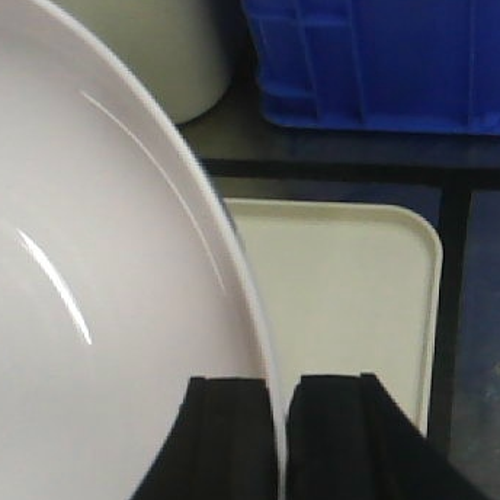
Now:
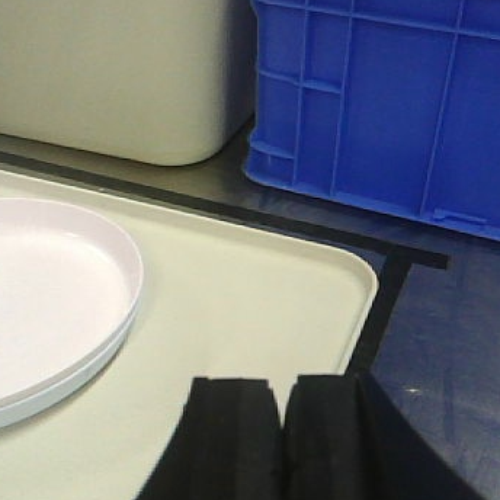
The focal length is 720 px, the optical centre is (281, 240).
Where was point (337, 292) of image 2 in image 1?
[399, 259]
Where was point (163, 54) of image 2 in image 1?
[136, 22]
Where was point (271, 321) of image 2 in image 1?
[340, 316]
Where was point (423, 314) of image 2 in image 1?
[497, 262]
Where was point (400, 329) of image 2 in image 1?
[476, 289]
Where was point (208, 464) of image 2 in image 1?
on the gripper
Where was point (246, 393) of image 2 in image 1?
on the gripper
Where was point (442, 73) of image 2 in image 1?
out of view
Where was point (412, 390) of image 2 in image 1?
out of view
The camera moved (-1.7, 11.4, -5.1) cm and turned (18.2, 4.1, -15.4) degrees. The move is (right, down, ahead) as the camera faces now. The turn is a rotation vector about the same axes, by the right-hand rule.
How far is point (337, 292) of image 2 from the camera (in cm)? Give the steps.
In image 1: (399, 259)
Lens distortion: small
Corrected for the turn = (399, 259) rotated by (-18.2, -4.1, 15.4) degrees = (311, 520)
Shift in y = 520 − 292 = 228 px
Pixels from centre = 520 − 240 = 280 px
Depth = (focal length × move down − pixels from centre × move ahead) / shift = (720 × 11.4 − 280 × (-5.1)) / 228 = (8208 − (-1428)) / 228 = 9636 / 228 = 42.3 cm
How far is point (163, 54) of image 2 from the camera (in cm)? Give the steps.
In image 1: (136, 22)
Lens distortion: small
Corrected for the turn = (136, 22) rotated by (-18.2, -4.1, 15.4) degrees = (122, 217)
Shift in y = 217 − 54 = 163 px
Pixels from centre = 217 − 240 = -23 px
Depth = (focal length × move down − pixels from centre × move ahead) / shift = (720 × 11.4 − (-23) × (-5.1)) / 163 = (8208 − 117.3) / 163 = 8090.7 / 163 = 49.6 cm
